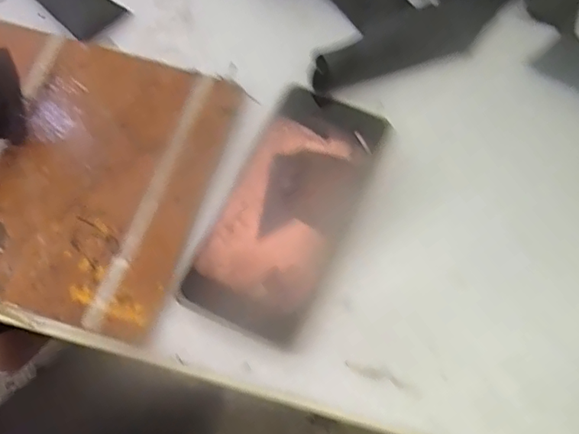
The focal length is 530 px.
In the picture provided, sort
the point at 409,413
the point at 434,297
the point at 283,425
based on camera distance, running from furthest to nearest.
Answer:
the point at 283,425, the point at 434,297, the point at 409,413

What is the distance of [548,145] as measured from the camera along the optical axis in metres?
0.356

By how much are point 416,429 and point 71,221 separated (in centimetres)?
23.0

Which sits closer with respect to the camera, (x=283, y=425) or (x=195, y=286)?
(x=195, y=286)

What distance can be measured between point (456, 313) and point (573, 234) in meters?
0.095

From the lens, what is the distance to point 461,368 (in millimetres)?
301

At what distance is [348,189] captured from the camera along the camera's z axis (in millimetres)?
331

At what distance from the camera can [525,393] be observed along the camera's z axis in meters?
0.300

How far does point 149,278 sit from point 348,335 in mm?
119

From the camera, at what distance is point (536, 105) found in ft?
1.192

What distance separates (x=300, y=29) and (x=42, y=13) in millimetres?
195

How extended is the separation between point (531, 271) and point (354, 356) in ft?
0.408

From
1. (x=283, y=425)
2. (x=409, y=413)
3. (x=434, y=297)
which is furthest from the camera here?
(x=283, y=425)

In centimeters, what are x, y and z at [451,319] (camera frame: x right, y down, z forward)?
(9.6, 6.0, 31.4)

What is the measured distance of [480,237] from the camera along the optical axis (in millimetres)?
333

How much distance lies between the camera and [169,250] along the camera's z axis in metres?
0.313

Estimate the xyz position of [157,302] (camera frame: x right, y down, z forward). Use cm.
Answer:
(-7.5, 4.8, 30.2)

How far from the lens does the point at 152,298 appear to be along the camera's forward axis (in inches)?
11.87

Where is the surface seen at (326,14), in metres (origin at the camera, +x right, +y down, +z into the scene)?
(0.028, -0.153, 0.399)

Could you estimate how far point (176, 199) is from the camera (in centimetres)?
32.5

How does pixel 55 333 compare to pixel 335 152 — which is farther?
pixel 335 152

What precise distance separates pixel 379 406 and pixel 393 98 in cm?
19.8
